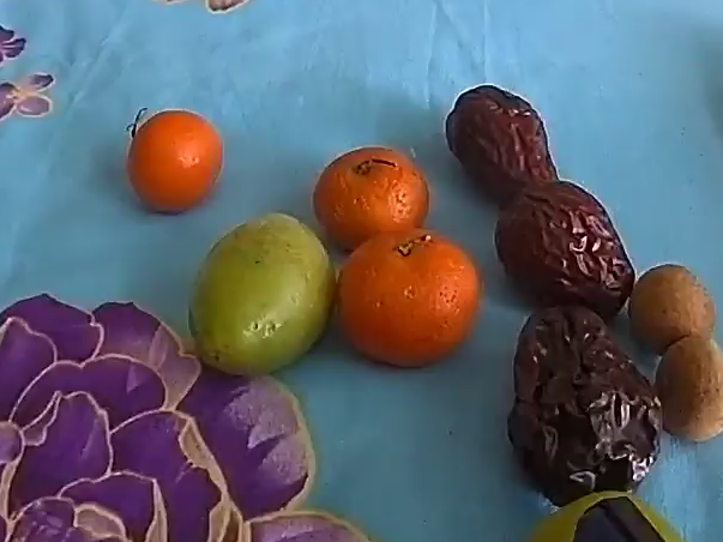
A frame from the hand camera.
Suppose the orange located at (411, 288) got nudged directly away from the smooth yellow-green oval fruit located at (264, 283). Would it move to the right or left in the image? right
Once the image is turned upside down by a half-turn rotation, is the orange located at (411, 288) on the left or right of the smooth yellow-green oval fruit located at (264, 283)? left
